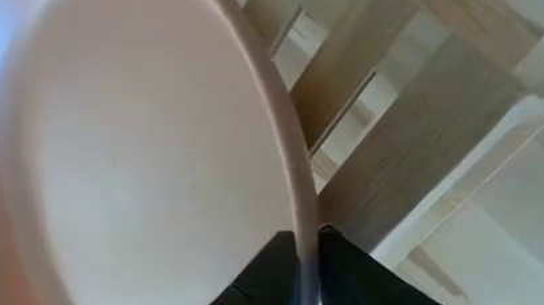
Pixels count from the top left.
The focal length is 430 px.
<question>Please report the distance between the lens and pixel <36, 68>. Reply in plain English.</question>
<answer>Close to 7.2 inches.</answer>
<question>Please report the distance between the lens and pixel <112, 233>. Reply in plain English.</question>
<answer>Close to 6.7 inches.</answer>
<question>Please report the distance between the lens and pixel <436, 289>. Reply in plain English.</question>
<answer>Close to 10.3 inches.</answer>
<question>Please report the distance between the lens and pixel <316, 21>. Reply in plain English.</question>
<answer>Close to 4.3 inches.</answer>
<question>Please report the distance between the lens and pixel <226, 185>. Reply in plain English.</question>
<answer>Close to 5.2 inches.</answer>
<question>Please report the distance between the lens and pixel <471, 300>. Reply in plain English.</question>
<answer>Close to 9.8 inches.</answer>
<question>Tell me the distance from the camera to pixel <242, 280>. Reply in plain English.</question>
<answer>The camera is 3.0 inches from pixel <242, 280>.</answer>
